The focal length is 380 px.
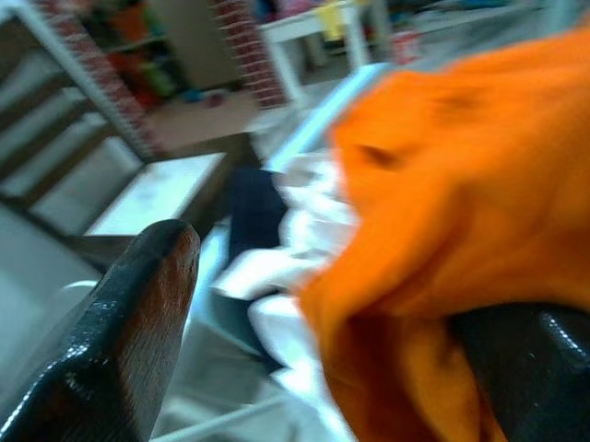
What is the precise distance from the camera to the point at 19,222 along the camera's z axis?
3.137 feet

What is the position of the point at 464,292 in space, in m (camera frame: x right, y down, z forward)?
(0.031, 0.013, 0.070)

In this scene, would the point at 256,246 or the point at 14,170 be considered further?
the point at 14,170

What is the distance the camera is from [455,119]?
8.6 centimetres

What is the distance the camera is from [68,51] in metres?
1.036

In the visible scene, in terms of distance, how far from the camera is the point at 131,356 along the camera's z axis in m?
0.061

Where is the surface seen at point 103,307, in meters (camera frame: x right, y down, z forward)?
(-0.032, 0.014, 0.061)

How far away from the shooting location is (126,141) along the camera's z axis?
106.8 centimetres

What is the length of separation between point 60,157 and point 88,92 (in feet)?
0.627

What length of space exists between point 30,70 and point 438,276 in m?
1.208

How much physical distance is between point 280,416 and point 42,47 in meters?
1.099

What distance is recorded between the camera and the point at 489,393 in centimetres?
7.6

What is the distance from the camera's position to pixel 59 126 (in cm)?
96.2

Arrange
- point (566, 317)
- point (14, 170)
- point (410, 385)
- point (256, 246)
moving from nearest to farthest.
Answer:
point (566, 317), point (410, 385), point (256, 246), point (14, 170)

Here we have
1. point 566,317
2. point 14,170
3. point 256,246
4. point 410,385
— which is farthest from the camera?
point 14,170

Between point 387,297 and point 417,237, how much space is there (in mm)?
15

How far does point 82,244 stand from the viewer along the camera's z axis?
0.927 metres

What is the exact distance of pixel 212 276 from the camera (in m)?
0.349

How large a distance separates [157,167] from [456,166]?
107.9 cm

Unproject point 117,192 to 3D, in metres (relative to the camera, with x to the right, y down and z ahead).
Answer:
(-0.500, -0.078, 1.034)

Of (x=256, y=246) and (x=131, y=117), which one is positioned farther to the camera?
(x=131, y=117)

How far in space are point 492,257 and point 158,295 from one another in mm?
62
